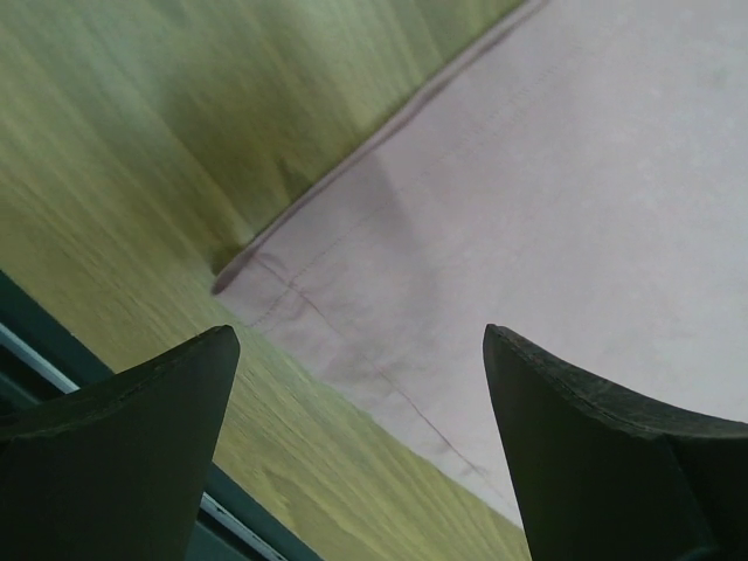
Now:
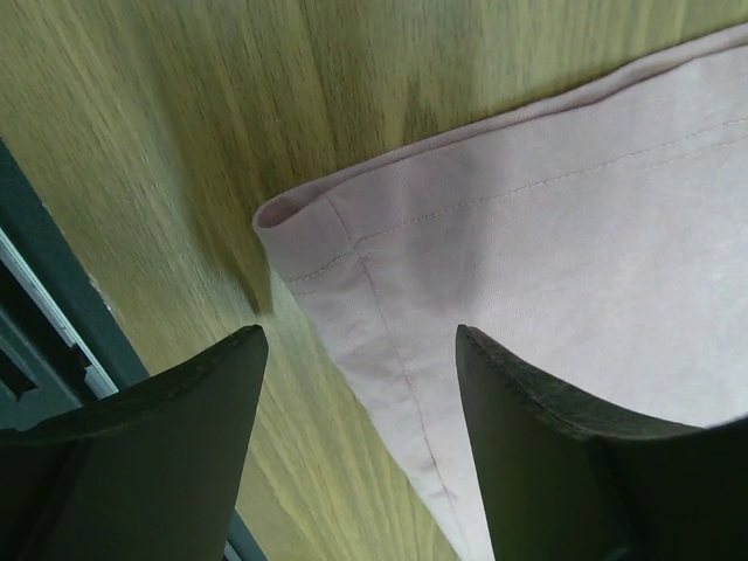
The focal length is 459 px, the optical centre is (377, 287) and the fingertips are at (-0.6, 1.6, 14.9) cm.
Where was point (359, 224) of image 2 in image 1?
[287, 268]
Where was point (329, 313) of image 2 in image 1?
[294, 341]
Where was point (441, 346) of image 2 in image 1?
[399, 339]
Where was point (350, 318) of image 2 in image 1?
[313, 340]
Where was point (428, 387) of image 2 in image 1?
[406, 377]
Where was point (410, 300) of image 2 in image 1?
[354, 311]
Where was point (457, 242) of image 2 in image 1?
[369, 253]
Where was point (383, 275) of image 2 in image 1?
[324, 298]
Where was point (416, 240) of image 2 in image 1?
[335, 264]
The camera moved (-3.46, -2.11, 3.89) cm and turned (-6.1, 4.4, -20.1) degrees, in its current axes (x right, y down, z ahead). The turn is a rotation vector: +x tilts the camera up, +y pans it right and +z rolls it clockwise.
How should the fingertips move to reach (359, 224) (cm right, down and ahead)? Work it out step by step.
In image 1: (287, 268)
Lens distortion: small
Without the rotation = (287, 268) rotated by (6.1, -4.4, 20.1) degrees = (270, 182)
Disparity in x = 270 - 359 = -89 px
Pixels from centre = 270 - 377 = -107 px
Depth = (focal length * move right - pixels from centre * move ahead) / disparity = (459 * (-3.46) - (-107) * 3.89) / (-89) = (-1588.14 - (-416.23)) / (-89) = -1171.91 / (-89) = 13.2 cm
Right of the camera = (x - centre x) * depth / focal length = (359 - 377) * 13.2 / 459 = -0.5 cm
Down from the camera = (y - centre y) * depth / focal length = (224 - 287) * 13.2 / 459 = -1.8 cm
Offset = (right, down, depth) - fingertips = (-0.5, -1.8, 13.2) - (-0.6, 1.6, 14.9) = (0.1, -3.4, -1.7) cm
Between the fingers? no
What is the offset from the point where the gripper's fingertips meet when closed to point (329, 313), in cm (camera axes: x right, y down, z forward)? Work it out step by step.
In image 1: (294, 341)
Lens distortion: small
Without the rotation = (294, 341) rotated by (6.1, -4.4, 20.1) degrees = (253, 255)
Disparity in x = 253 - 329 = -76 px
Pixels from centre = 253 - 377 = -124 px
Depth = (focal length * move right - pixels from centre * move ahead) / disparity = (459 * (-3.46) - (-124) * 3.89) / (-76) = (-1588.14 - (-482.36)) / (-76) = -1105.78 / (-76) = 14.5 cm
Right of the camera = (x - centre x) * depth / focal length = (329 - 377) * 14.5 / 459 = -1.5 cm
Down from the camera = (y - centre y) * depth / focal length = (313 - 287) * 14.5 / 459 = 0.8 cm
Offset = (right, down, depth) - fingertips = (-1.5, 0.8, 14.5) - (-0.6, 1.6, 14.9) = (-0.9, -0.8, -0.4) cm
Between the fingers? yes
